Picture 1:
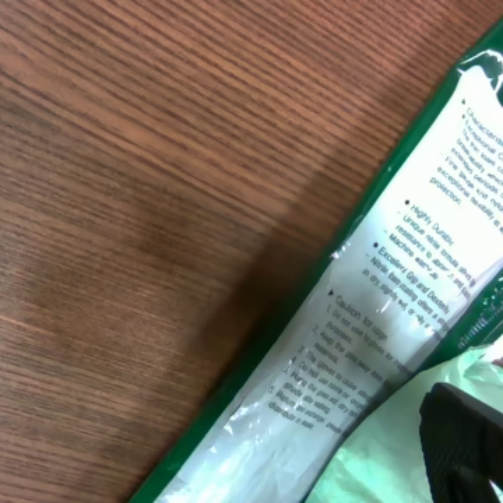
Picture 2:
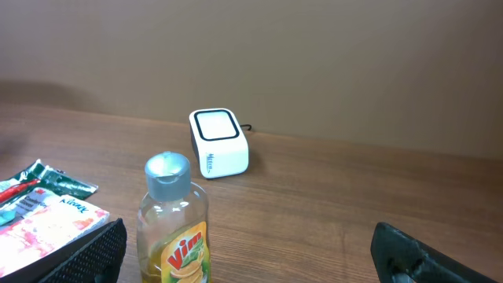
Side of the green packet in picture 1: right.
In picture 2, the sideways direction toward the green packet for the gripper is left.
